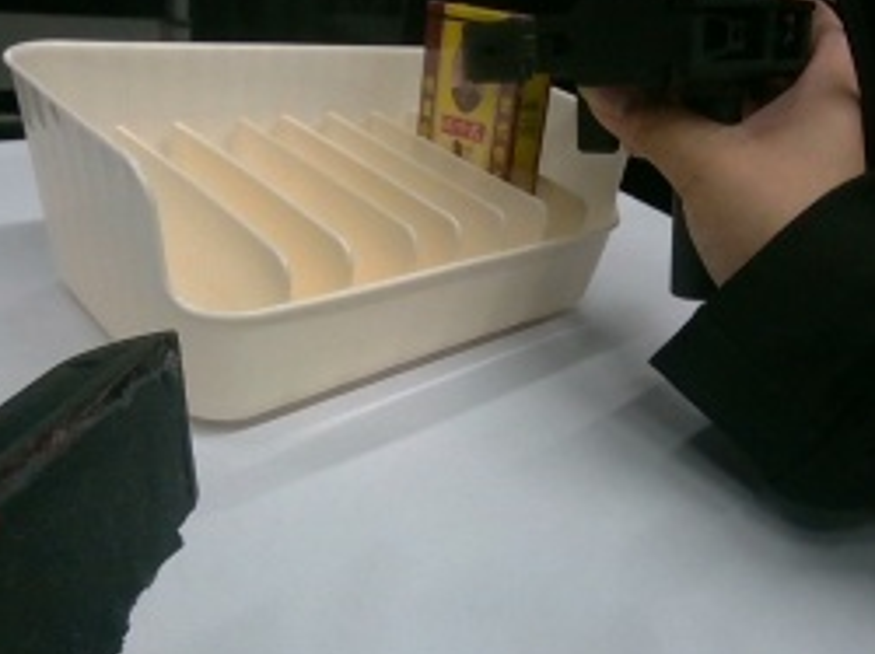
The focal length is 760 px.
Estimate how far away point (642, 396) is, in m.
0.331
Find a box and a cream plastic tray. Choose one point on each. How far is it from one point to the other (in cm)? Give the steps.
Box: at (477, 117), depth ≈ 34.9 cm
Cream plastic tray: at (288, 148), depth ≈ 32.1 cm
Difference across the image ≈ 8.2 cm
Depth difference = 34.9 - 32.1 = 2.8 cm
Total distance = √(difference across the image² + depth difference²) = √(8.2² + 2.8²) = 8.7 cm
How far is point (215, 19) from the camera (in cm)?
221.8
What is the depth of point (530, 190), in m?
0.351
